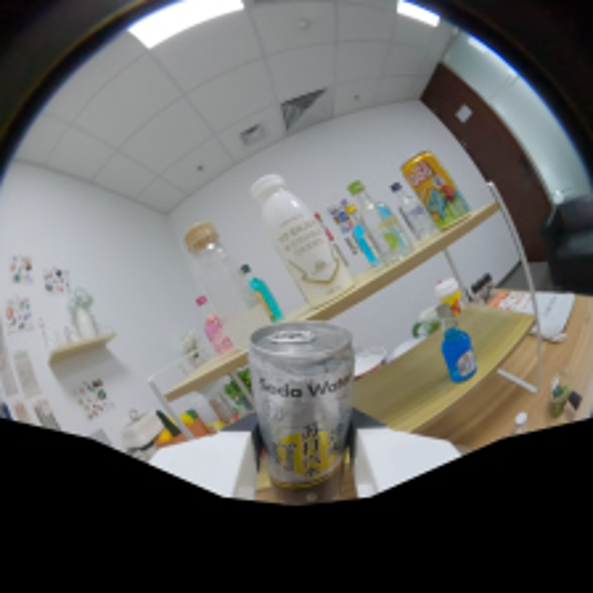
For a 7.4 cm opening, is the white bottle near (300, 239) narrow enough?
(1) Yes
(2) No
(1) Yes
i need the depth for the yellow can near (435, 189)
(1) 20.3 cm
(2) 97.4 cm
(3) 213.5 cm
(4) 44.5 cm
(1) 20.3 cm
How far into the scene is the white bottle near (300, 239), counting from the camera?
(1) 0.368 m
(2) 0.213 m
(2) 0.213 m
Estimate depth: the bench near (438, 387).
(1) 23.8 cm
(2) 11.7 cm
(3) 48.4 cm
(1) 23.8 cm
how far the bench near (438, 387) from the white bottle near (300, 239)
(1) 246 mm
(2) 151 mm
(1) 246 mm
